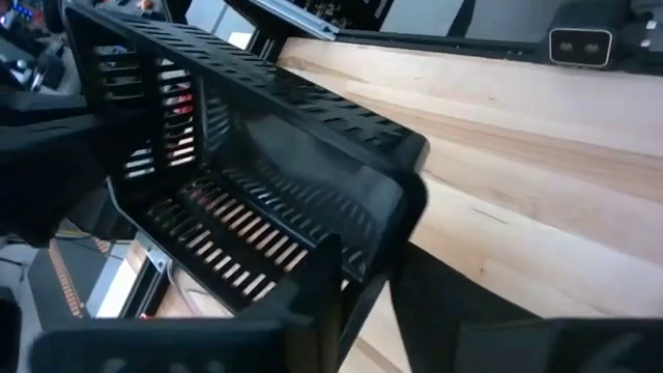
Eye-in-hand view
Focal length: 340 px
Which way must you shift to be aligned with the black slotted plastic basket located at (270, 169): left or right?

left

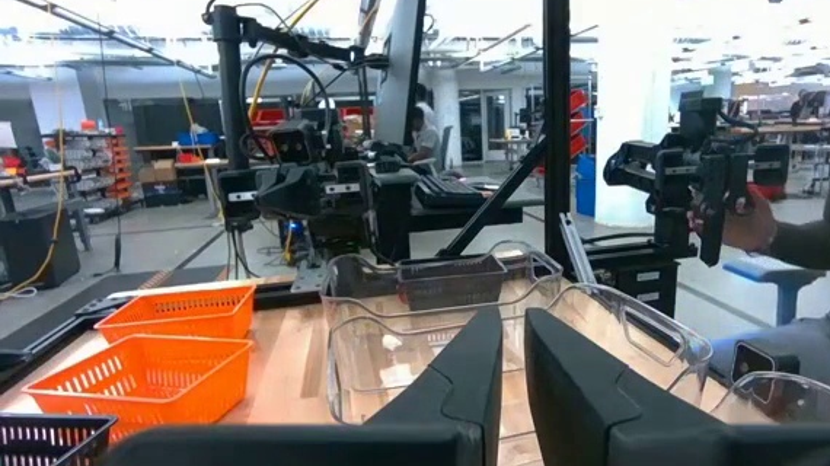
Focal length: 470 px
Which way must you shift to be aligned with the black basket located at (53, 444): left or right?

left

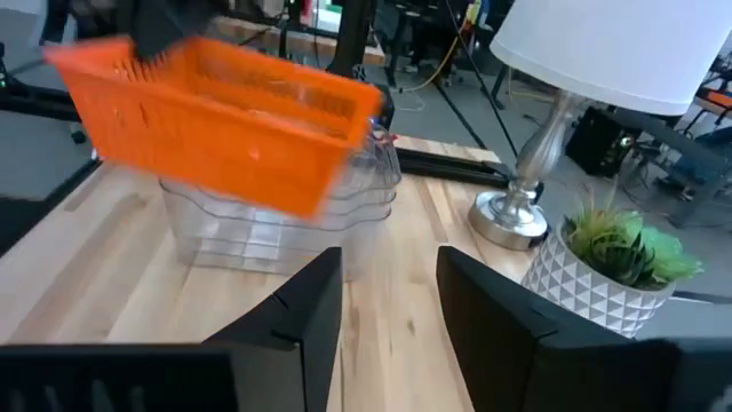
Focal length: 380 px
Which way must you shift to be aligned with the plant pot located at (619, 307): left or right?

right

